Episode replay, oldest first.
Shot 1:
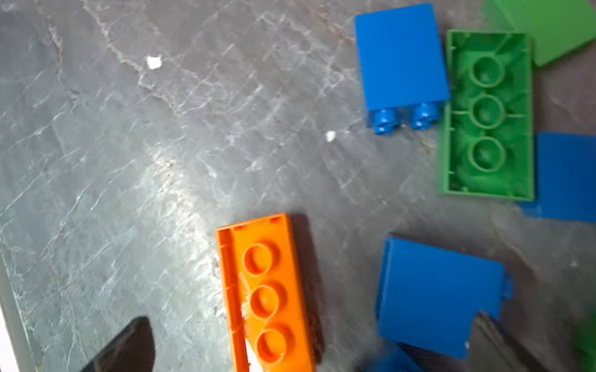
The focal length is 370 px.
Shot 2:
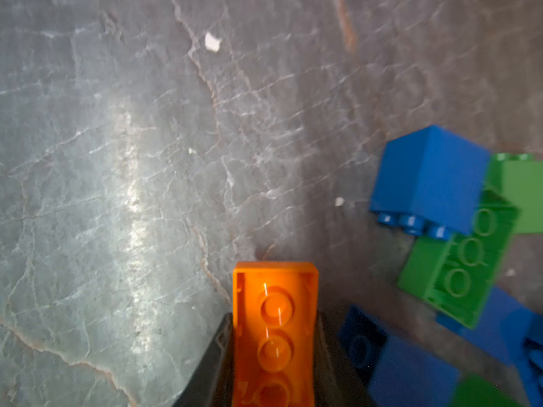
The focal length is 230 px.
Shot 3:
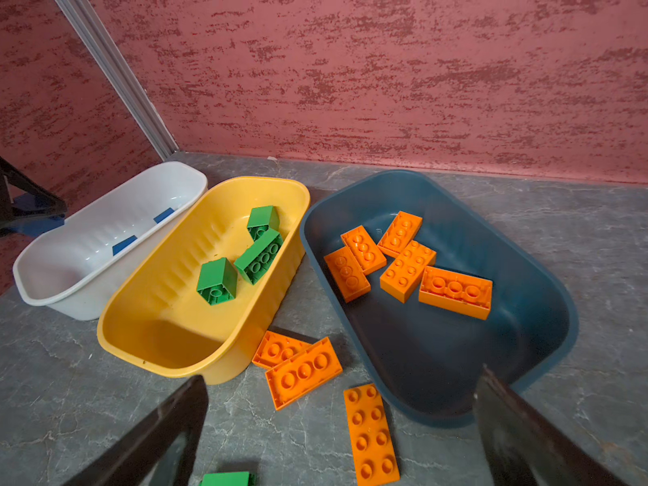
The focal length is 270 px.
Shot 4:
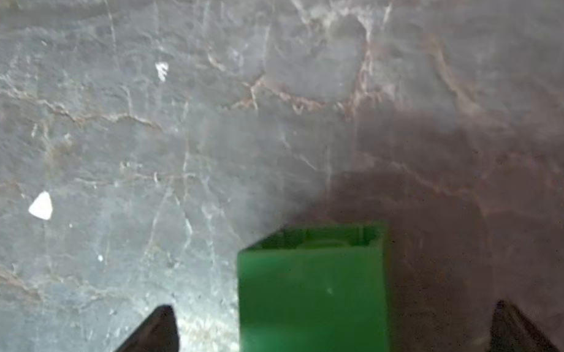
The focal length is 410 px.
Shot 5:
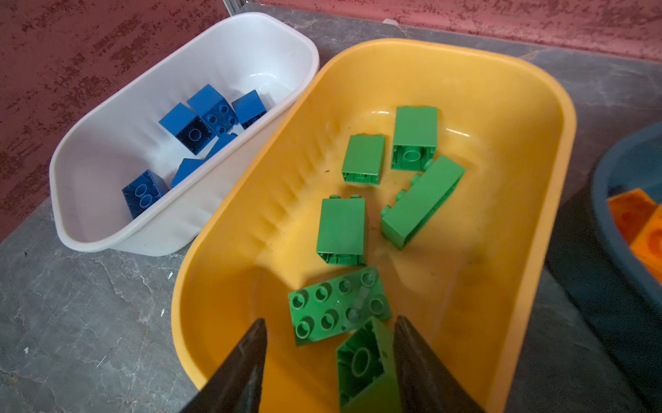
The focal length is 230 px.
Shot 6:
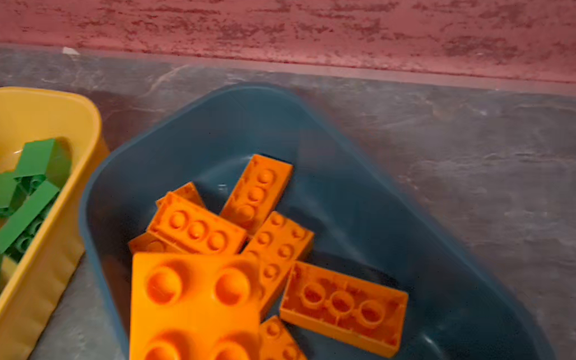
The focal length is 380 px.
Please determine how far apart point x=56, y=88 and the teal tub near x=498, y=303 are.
roughly 16.9 in
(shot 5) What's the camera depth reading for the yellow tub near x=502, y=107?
roughly 6.5 in
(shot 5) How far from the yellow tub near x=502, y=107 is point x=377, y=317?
roughly 6.4 in
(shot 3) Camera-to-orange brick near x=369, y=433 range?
roughly 8.7 in
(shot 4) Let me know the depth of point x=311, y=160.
roughly 4.8 in
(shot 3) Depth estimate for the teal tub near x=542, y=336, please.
roughly 8.6 in
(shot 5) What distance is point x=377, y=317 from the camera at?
roughly 5.7 in
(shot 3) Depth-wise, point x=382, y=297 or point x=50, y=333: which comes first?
point x=382, y=297
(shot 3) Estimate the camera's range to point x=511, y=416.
roughly 2.9 in
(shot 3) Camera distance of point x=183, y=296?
roughly 14.3 in
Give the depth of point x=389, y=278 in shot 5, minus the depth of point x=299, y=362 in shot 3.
-3.5 in
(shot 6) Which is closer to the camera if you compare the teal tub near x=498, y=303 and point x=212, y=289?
point x=212, y=289
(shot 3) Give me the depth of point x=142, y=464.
roughly 2.7 in
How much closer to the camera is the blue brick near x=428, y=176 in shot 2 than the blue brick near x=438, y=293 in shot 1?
1.3 in
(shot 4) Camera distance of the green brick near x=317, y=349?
roughly 3.6 in
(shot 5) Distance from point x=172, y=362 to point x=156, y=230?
roughly 3.8 in
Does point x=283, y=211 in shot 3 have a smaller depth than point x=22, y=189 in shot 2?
nope
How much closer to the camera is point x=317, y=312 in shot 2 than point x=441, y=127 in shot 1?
2.4 in
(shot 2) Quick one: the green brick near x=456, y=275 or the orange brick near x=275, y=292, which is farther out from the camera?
the green brick
